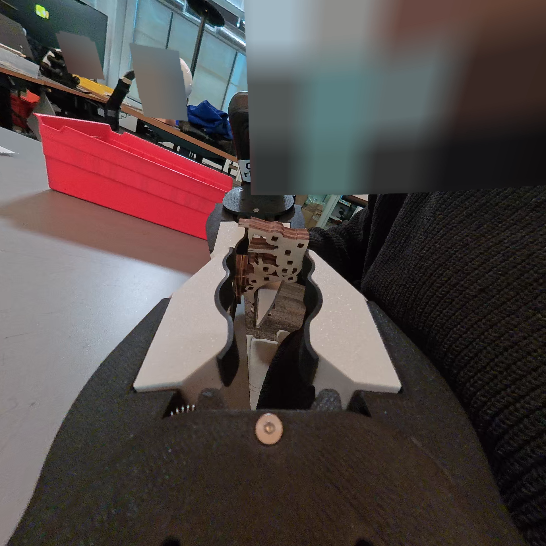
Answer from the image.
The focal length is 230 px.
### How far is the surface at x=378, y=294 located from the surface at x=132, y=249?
About 12.5 inches, straight-line.

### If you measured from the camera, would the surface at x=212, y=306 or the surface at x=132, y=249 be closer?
The surface at x=212, y=306 is nearer.

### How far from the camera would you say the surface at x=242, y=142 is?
The depth is 7.9 inches.

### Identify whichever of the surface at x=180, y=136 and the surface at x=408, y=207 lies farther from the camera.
That would be the surface at x=180, y=136.

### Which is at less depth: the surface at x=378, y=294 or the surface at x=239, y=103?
It's the surface at x=239, y=103.

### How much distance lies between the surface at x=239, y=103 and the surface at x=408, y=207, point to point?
Around 8.0 inches.

